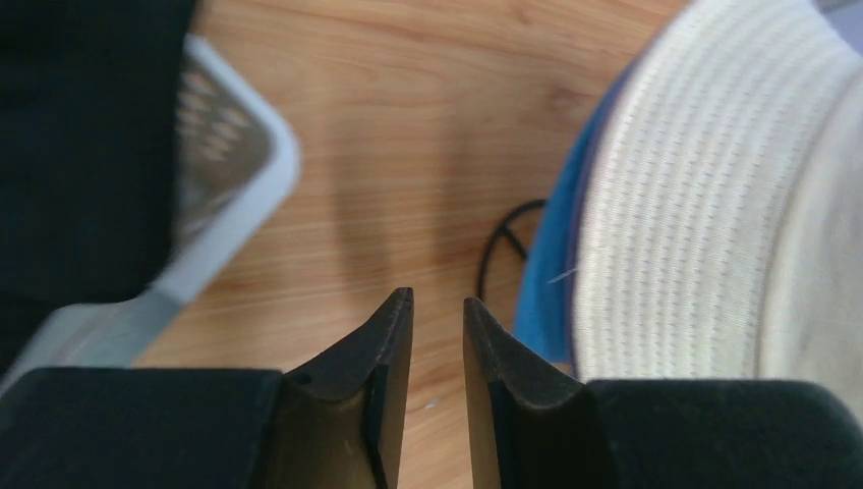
Compared with the fingertips, the beige hat at (717, 290) sits off to the side by 3.7in to the right.
The z-distance from the camera to the beige hat at (717, 290) is 5.7in.
